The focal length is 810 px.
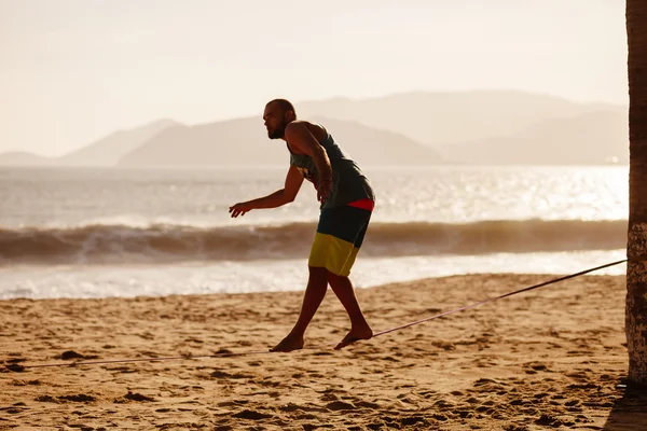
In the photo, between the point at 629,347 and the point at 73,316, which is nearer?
the point at 629,347

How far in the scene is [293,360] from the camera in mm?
8484

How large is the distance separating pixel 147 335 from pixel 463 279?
761 centimetres

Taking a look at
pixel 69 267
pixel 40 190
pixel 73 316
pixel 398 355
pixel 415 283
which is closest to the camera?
pixel 398 355

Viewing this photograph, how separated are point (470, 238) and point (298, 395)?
21886mm

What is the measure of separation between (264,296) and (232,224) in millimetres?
18239

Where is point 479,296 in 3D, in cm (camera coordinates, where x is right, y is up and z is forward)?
(264, -138, 1383)

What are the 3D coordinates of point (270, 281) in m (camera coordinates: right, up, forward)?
(-1.10, -1.37, 16.83)

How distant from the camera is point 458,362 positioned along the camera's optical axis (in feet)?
27.2

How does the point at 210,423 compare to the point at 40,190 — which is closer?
the point at 210,423

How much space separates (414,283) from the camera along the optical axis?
15320 mm

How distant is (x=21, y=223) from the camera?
40.0 meters

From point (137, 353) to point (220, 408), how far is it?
2.75m

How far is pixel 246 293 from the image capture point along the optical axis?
1409cm

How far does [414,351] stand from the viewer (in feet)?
29.5

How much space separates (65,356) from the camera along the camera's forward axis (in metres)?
8.58

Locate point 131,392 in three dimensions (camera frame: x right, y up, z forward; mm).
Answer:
(-1643, -1514, 6953)

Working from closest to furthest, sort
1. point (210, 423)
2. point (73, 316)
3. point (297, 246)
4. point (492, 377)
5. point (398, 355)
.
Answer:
point (210, 423)
point (492, 377)
point (398, 355)
point (73, 316)
point (297, 246)

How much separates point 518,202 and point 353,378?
196 ft

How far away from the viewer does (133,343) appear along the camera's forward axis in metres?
9.59

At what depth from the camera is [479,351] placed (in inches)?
352

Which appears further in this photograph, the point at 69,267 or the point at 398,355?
the point at 69,267

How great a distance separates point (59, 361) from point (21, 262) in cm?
1474
